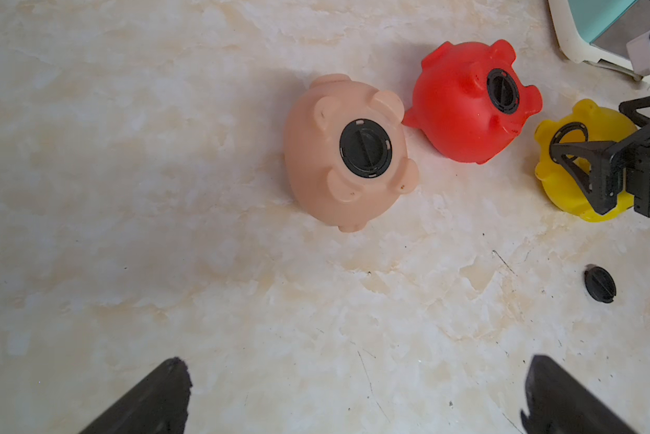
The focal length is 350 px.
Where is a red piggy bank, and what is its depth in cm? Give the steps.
Position in the image: (473, 104)
Edges: (426, 56), (514, 138)
Span in pixels = √((514 − 426)² + (138 − 56)²) = 120 px
Physical span ≈ 11.5 cm
Distance from the camera = focal length × physical span / span in pixels = 350 × 11.5 / 120 = 33.5 cm
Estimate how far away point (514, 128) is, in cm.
33.2
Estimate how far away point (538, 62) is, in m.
0.522
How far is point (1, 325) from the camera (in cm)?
24.1
